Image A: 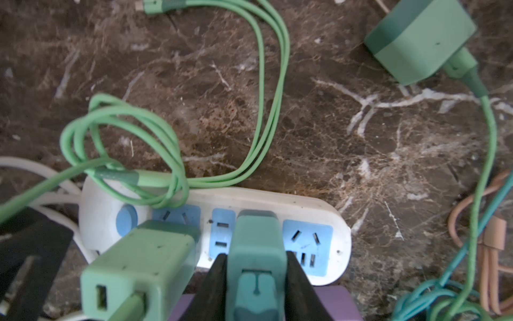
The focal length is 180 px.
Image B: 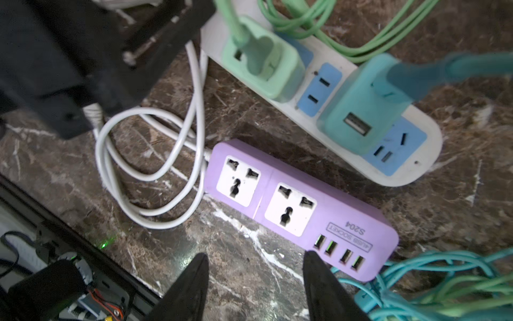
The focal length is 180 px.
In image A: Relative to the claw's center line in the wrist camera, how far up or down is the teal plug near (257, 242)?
About 21 mm up.
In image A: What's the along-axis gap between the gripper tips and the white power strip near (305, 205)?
About 35 mm.
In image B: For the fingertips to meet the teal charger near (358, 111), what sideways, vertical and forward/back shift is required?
The move is 49 mm right, 68 mm up and 22 mm forward.
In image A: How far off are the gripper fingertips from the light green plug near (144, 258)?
54 mm away.
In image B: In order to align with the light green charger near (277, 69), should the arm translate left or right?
The light green charger near (277, 69)? right.
